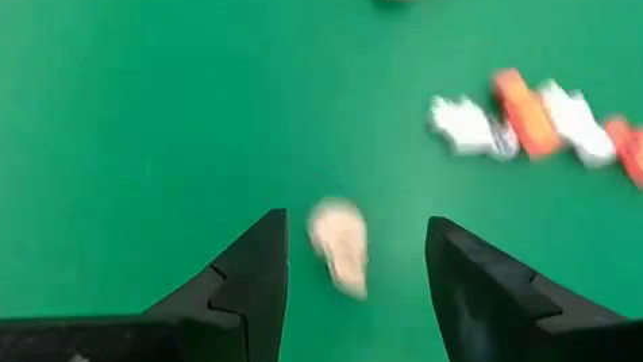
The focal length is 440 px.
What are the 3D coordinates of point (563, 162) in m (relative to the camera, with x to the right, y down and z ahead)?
(0.119, -0.009, 0.216)

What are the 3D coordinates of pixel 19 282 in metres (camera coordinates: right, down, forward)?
(-0.127, 0.043, 0.182)

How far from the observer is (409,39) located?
0.696 ft

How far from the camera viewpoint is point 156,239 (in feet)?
0.615

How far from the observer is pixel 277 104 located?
202 mm

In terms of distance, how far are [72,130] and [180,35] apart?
6.5cm

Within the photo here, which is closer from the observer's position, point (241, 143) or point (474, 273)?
point (474, 273)

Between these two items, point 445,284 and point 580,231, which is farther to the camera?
point 580,231

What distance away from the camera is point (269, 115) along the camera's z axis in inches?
7.91

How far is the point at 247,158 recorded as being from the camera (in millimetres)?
197

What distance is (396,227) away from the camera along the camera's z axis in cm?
20.2

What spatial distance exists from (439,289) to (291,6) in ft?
0.528

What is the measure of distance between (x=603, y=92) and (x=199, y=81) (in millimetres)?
204

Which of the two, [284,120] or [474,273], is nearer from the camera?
[474,273]

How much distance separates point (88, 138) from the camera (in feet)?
0.627

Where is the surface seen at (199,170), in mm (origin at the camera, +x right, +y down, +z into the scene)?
(-55, -5, 193)

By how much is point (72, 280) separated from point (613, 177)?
0.843 feet

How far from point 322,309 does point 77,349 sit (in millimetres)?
163

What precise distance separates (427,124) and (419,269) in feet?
0.222

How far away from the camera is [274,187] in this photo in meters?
0.197

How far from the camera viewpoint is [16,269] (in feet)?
0.600
